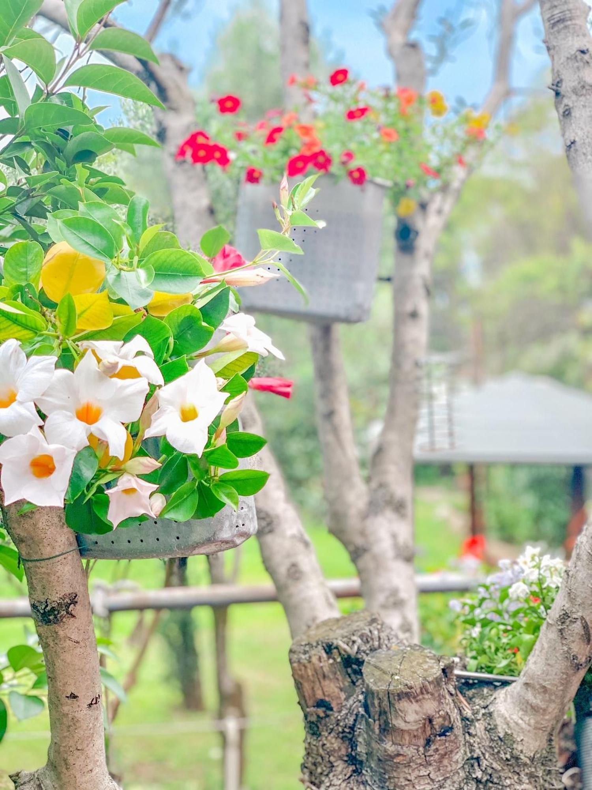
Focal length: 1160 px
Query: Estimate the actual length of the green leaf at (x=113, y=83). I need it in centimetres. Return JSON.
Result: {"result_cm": 7.8}
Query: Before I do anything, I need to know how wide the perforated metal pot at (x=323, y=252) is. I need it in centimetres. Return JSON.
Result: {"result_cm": 18.6}
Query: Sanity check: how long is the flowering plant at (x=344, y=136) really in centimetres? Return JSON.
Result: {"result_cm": 39.7}
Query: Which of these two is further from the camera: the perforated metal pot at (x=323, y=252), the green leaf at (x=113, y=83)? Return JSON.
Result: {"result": "perforated metal pot"}
